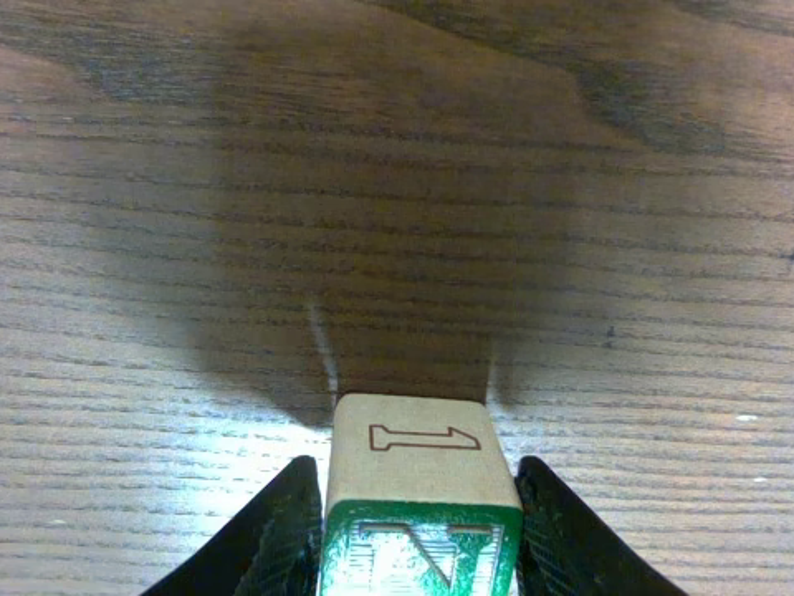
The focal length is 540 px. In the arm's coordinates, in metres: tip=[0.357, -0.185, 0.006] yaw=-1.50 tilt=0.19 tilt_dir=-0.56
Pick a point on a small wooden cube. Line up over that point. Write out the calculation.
Small wooden cube: pixel (424, 504)
Spot straight below the gripper: (405, 488)
Gap right in the picture ≈ 0.001 m
Gap up in the picture ≈ 0.010 m, ignoring height (the point only appears below the landing spot because of the viewpoint)
Picture right, in the arm's axes = (cos(yaw), sin(yaw)) = (cos(-1.50), sin(-1.50)) = (0.071, -0.997)
Picture up, in the arm's axes = (-sin(yaw), cos(yaw)) = (0.997, 0.071)
Move = gap right · picture right + gap up · picture up = 0.001 · (0.071, -0.997) + 0.010 · (0.997, 0.071) = (0.010, 0.000) m
New position = tip + move = (0.357, -0.185) + (0.010, 0.000) = (0.367, -0.185) m
Length of the move = √(0.010² + 0.000²) = 0.010 m
Lined up before moving (within 0.02 m)? 0.010 < 0.02, so yes
